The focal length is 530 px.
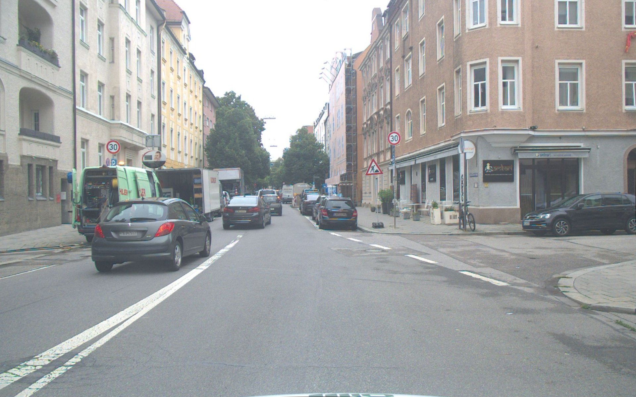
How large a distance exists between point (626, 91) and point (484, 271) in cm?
1724

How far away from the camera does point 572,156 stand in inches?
919

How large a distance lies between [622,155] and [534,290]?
706 inches

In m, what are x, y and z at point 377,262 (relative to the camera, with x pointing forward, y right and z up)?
(12.28, 1.25, -1.48)

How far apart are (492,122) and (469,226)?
14.5 ft

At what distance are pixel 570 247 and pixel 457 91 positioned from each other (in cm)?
1185

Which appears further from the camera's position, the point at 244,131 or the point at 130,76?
the point at 244,131

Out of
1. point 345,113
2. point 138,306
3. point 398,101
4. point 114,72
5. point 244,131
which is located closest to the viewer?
point 138,306

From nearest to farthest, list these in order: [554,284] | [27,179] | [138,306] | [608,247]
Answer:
[138,306] < [554,284] < [608,247] < [27,179]

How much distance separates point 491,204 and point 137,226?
1680 cm

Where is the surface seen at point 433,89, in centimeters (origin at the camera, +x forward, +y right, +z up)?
(2994, 615, 563)

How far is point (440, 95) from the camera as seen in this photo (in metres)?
29.1

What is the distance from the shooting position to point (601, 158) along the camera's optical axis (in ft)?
77.3

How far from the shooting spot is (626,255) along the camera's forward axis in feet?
42.7

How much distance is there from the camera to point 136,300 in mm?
7931

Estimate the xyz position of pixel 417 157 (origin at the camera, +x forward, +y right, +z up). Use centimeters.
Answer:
(3292, 583, 224)

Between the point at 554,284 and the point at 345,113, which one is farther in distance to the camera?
the point at 345,113

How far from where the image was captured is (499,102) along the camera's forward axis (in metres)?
22.8

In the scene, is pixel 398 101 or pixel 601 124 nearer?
pixel 601 124

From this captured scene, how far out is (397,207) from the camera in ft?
124

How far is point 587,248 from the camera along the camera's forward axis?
14402 millimetres

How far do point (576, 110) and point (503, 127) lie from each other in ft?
11.9

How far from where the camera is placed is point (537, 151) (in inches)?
909
